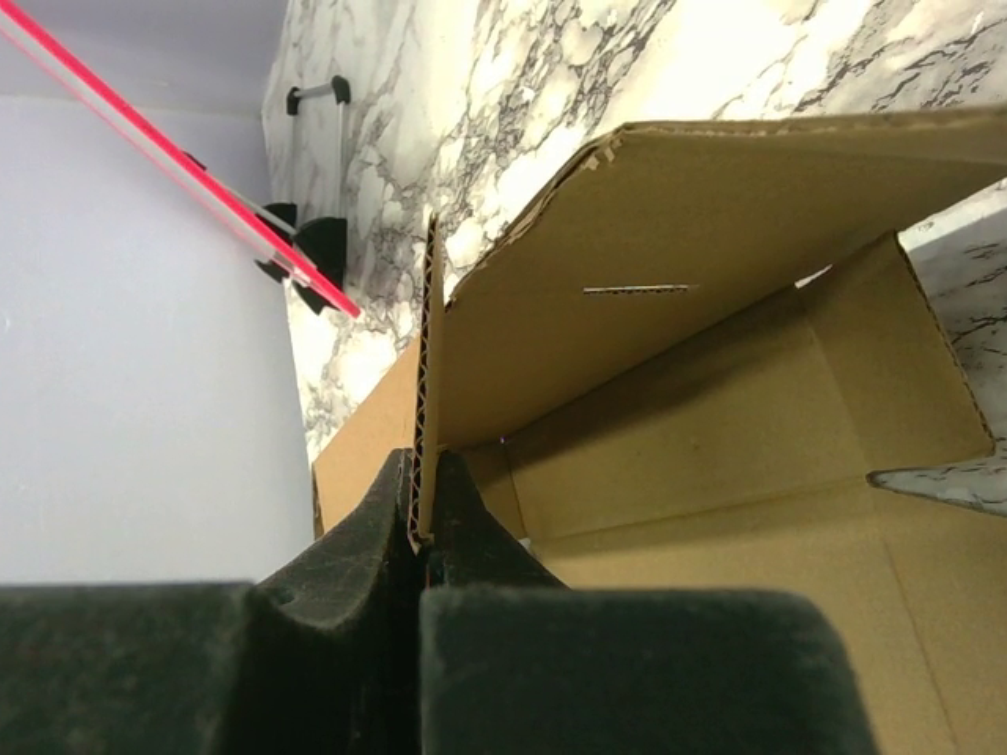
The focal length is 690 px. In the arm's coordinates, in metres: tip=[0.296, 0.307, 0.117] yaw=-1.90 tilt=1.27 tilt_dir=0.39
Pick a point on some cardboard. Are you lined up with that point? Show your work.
Cardboard: at (678, 400)
Spot straight below the gripper: (748, 436)
Gap right in the image ~ -0.026 m
Gap up in the image ~ 0.007 m
Image right, in the arm's axes = (cos(yaw), sin(yaw)) = (cos(-1.90), sin(-1.90)) = (-0.323, -0.946)
Image up, in the arm's axes = (-sin(yaw), cos(yaw)) = (0.946, -0.323)
Move = gap right * image right + gap up * image up = -0.026 * (-0.323, -0.946) + 0.007 * (0.946, -0.323) = (0.015, 0.022) m
New position = tip + move = (0.296, 0.307) + (0.015, 0.022) = (0.311, 0.329) m
Distance to move = sqrt(0.015**2 + 0.022**2) = 0.027 m
Lined up (within 0.02 m)? 0.027 >= 0.02, so no
